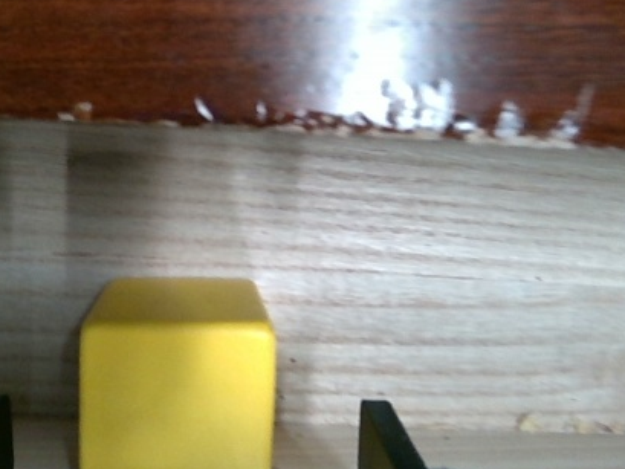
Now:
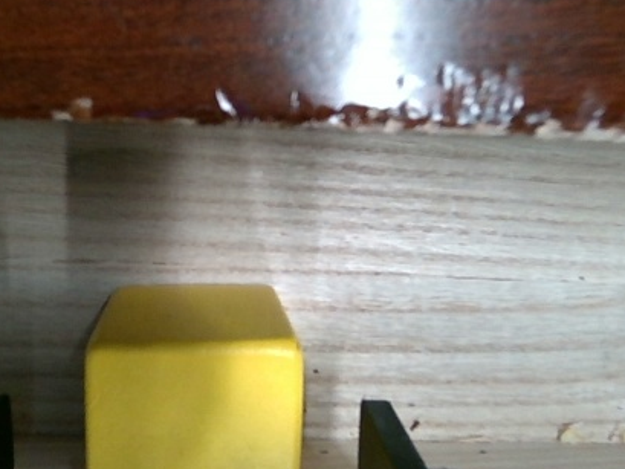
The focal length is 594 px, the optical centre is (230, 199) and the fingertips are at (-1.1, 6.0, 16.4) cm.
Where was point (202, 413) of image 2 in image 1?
[184, 388]
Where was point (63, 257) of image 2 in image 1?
[62, 250]
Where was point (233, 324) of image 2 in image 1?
[214, 309]
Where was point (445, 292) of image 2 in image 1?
[413, 289]
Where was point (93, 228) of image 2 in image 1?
[90, 224]
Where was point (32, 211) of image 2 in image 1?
[35, 207]
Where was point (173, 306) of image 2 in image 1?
[161, 294]
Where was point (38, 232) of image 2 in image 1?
[40, 227]
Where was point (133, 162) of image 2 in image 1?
[128, 164]
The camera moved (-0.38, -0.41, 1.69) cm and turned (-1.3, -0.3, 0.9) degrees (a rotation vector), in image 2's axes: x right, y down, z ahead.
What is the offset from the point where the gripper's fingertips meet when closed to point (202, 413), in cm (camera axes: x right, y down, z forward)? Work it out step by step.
Same point in image 1: (184, 388)
Lens distortion: small
With the camera's turn undone = (184, 388) rotated by (1.3, 0.3, -0.9) degrees = (190, 374)
Disparity in y = 374 - 413 = -39 px
Pixels from centre = 374 - 199 = 175 px
Depth = (focal length * move down - pixels from centre * move ahead) / disparity = (594 * (-0.41) - 175 * 1.69) / (-39) = (-243.54 - 295.75) / (-39) = -539.29 / (-39) = 13.8 cm
Right of the camera = (x - centre x) * depth / focal length = (202 - 230) * 13.8 / 594 = -0.7 cm
Down from the camera = (y - centre y) * depth / focal length = (413 - 199) * 13.8 / 594 = 5.0 cm
Offset = (right, down, depth) - fingertips = (-0.7, 5.0, 13.8) - (-1.1, 6.0, 16.4) = (0.4, -1.0, -2.6) cm
Between the fingers? maybe
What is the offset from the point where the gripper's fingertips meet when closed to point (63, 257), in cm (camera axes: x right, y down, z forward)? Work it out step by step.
Same point in image 1: (62, 250)
Lens distortion: small
With the camera's turn undone = (62, 250) rotated by (1.3, 0.3, -0.9) degrees = (66, 239)
Disparity in y = 239 - 257 = -18 px
Pixels from centre = 239 - 199 = 40 px
Depth = (focal length * move down - pixels from centre * move ahead) / disparity = (594 * (-0.41) - 40 * 1.69) / (-18) = (-243.54 - 67.6) / (-18) = -311.14 / (-18) = 17.3 cm
Right of the camera = (x - centre x) * depth / focal length = (63 - 230) * 17.3 / 594 = -4.9 cm
Down from the camera = (y - centre y) * depth / focal length = (257 - 199) * 17.3 / 594 = 1.7 cm
Offset = (right, down, depth) - fingertips = (-4.9, 1.7, 17.3) - (-1.1, 6.0, 16.4) = (-3.8, -4.3, 0.9) cm
Between the fingers? no
